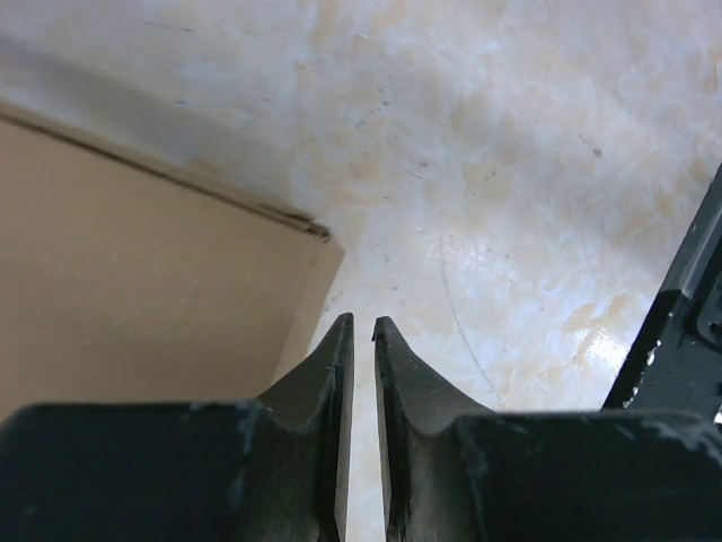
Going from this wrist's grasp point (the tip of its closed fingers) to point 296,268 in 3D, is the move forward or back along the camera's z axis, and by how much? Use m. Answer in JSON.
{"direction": "forward", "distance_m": 0.088}

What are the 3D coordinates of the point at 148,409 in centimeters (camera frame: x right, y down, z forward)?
(-1.7, 1.1, 3.5)

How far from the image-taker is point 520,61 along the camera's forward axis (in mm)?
268

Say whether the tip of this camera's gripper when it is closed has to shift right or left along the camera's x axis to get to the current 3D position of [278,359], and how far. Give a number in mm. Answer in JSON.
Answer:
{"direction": "left", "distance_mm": 49}

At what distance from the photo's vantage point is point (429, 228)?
0.254m

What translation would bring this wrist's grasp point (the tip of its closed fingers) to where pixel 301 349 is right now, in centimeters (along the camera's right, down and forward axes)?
(-3.6, 2.3, 9.0)

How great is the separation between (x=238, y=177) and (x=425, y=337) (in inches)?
5.31

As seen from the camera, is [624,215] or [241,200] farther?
[624,215]

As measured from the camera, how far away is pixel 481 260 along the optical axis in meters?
0.260

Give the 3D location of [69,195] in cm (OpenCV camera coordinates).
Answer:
(-15.0, -3.8, 22.0)

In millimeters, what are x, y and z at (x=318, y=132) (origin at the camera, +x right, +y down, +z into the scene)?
(-26, -76, 241)

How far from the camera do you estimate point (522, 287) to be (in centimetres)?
26.6

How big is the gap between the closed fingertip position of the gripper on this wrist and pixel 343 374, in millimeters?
48

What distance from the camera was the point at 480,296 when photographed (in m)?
0.260

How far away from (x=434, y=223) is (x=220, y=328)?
0.133 m

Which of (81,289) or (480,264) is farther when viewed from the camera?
(480,264)

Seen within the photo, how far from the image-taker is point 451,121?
25.8 centimetres

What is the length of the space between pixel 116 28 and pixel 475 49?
196 mm

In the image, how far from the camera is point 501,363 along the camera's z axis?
262 millimetres

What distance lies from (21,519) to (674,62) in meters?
0.382

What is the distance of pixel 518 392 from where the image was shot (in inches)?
10.39

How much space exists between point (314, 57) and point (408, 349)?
0.193 metres

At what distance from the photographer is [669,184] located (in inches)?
11.42

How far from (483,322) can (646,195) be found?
0.142 meters

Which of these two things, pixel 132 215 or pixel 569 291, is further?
pixel 569 291
